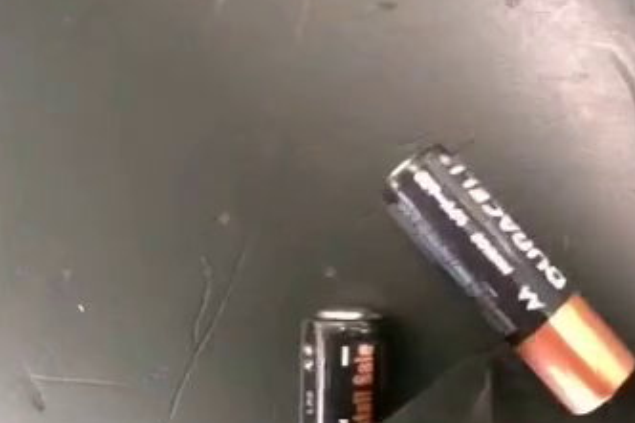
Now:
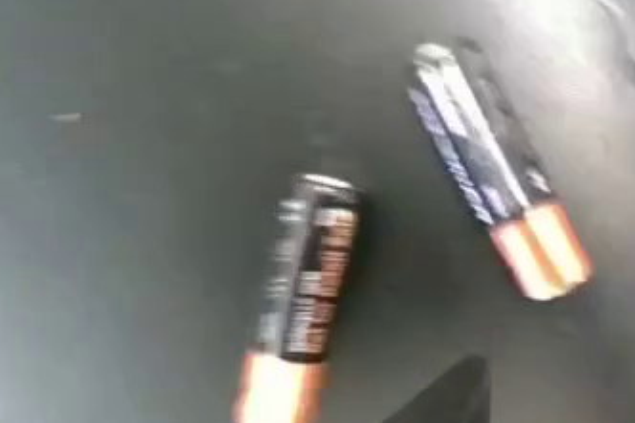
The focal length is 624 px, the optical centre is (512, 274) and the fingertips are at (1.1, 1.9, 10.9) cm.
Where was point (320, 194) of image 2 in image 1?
[333, 332]
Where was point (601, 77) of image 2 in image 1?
[621, 127]
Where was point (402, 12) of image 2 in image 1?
[389, 113]
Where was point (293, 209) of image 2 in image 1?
[311, 353]
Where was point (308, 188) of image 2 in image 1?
[321, 328]
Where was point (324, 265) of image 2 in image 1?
[355, 407]
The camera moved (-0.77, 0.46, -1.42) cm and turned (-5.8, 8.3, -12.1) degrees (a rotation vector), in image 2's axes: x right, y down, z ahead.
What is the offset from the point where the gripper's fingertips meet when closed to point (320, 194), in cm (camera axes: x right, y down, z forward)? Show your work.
Match in image 1: (333, 332)
Lens distortion: small
With the camera's turn undone = (333, 332) rotated by (5.8, -8.3, 12.1) degrees = (229, 220)
Shift in x = 229 - 320 = -91 px
Pixels from centre = 229 - 512 = -283 px
Depth = (focal length * move right - pixels from centre * move ahead) / shift = (624 * (-0.77) - (-283) * (-1.42)) / (-91) = (-480.48 - 401.86) / (-91) = -882.34 / (-91) = 9.7 cm
Right of the camera = (x - centre x) * depth / focal length = (320 - 512) * 9.7 / 624 = -3.0 cm
Down from the camera = (y - centre y) * depth / focal length = (194 - 274) * 9.7 / 624 = -1.2 cm
From the fingertips = (right, down, depth) - fingertips = (-3.0, -1.2, 9.7) - (1.1, 1.9, 10.9) = (-4.1, -3.1, -1.2) cm
Between the fingers? no
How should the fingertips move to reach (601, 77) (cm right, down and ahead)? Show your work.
Match in image 1: (621, 127)
Lens distortion: small
With the camera's turn undone = (621, 127) rotated by (5.8, -8.3, 12.1) degrees = (567, 79)
Shift in x = 567 - 601 = -34 px
Pixels from centre = 567 - 512 = 55 px
Depth = (focal length * move right - pixels from centre * move ahead) / shift = (624 * (-0.77) - 55 * (-1.42)) / (-34) = (-480.48 - (-78.1)) / (-34) = -402.38 / (-34) = 11.8 cm
Right of the camera = (x - centre x) * depth / focal length = (601 - 512) * 11.8 / 624 = 1.7 cm
Down from the camera = (y - centre y) * depth / focal length = (77 - 274) * 11.8 / 624 = -3.7 cm
From the fingertips = (right, down, depth) - fingertips = (1.7, -3.7, 11.8) - (1.1, 1.9, 10.9) = (0.6, -5.6, 0.9) cm
Between the fingers? no
